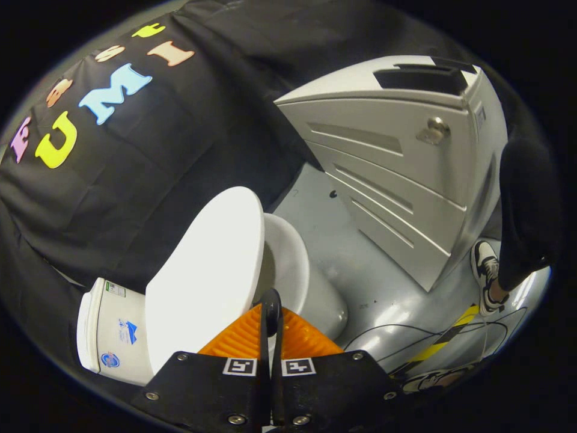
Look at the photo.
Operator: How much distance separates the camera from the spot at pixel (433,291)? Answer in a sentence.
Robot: The camera is 34.7 cm from the spot at pixel (433,291).
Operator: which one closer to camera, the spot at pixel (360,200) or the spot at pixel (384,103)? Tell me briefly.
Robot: Going with the spot at pixel (384,103).
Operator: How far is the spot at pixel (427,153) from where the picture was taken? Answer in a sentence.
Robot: The spot at pixel (427,153) sits about 13.7 cm away.
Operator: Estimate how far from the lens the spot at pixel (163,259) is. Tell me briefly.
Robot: 89.3 cm.
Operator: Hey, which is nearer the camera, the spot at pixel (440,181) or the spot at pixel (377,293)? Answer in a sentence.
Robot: The spot at pixel (440,181) is the nearer one.
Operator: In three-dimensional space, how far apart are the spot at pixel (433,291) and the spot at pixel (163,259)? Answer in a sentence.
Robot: My estimate is 116.8 cm.
